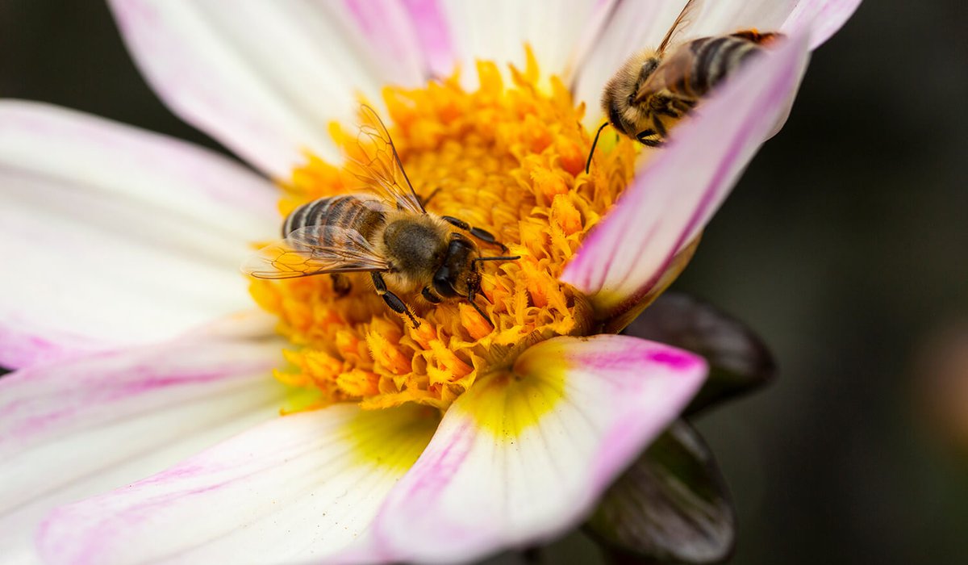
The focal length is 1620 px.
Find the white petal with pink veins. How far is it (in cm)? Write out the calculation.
Position in the image: (686, 182)
Endpoints: (592, 302), (805, 38)
Size in the image = √((805 - 592)² + (302 - 38)²) = 339 px
Physical size ≈ 1.9 cm
Distance from the camera = focal length × physical size / size in the image = 1620 × 1.9 / 339 = 9.1 cm
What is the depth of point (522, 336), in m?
0.108
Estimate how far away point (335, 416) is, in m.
0.115
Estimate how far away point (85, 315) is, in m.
0.127
